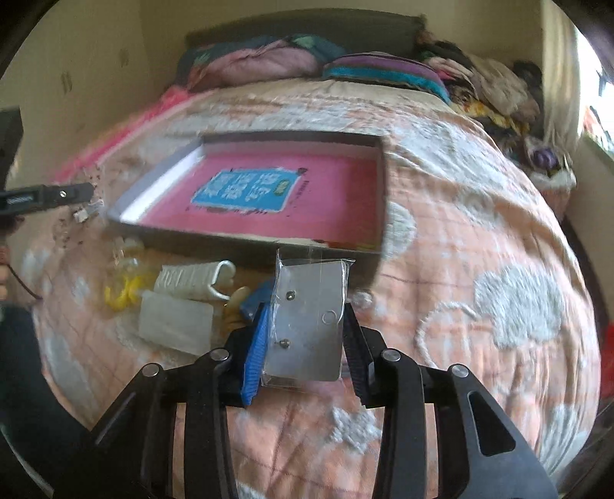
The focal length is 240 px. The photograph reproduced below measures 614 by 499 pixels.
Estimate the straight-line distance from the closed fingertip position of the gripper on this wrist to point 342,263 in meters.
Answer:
0.036

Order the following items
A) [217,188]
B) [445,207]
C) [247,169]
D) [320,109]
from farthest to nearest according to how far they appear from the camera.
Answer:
[320,109] > [247,169] > [217,188] > [445,207]

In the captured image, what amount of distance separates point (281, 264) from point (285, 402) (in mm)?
89

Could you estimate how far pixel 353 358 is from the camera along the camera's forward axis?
8.3 cm

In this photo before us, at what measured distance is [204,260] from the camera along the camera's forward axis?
197 millimetres

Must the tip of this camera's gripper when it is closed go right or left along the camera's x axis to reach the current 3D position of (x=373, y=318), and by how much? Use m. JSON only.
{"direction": "right", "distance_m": 0.048}

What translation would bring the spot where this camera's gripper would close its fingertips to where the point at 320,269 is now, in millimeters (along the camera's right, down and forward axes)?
(7, -27, 1)

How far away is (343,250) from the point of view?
14.1 cm

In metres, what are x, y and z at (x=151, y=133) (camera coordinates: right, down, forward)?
(-0.485, -0.372, 0.557)

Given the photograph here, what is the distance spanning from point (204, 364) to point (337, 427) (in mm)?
99

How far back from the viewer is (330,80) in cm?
91.3

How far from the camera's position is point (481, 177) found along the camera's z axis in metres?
0.284

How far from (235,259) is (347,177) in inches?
6.75

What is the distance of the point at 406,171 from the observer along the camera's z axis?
28.1cm

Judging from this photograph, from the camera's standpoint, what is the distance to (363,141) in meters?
0.295

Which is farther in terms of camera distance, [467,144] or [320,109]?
[320,109]

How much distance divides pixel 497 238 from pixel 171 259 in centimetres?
34.8

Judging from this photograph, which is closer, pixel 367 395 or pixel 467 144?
pixel 367 395

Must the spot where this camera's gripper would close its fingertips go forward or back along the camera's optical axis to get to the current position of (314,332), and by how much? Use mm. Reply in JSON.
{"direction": "back", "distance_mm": 20}

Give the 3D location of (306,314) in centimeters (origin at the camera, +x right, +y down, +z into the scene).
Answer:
(0.0, 3.1, 11.5)

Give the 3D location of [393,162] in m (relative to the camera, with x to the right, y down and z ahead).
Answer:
(0.124, -0.125, 0.299)

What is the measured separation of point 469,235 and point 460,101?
4.666 ft

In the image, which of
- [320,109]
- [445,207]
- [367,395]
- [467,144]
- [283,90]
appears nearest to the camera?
[367,395]

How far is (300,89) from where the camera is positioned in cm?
75.8

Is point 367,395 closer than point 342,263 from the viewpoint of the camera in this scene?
Yes

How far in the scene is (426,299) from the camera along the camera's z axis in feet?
0.539

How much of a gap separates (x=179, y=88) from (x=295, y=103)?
98.6cm
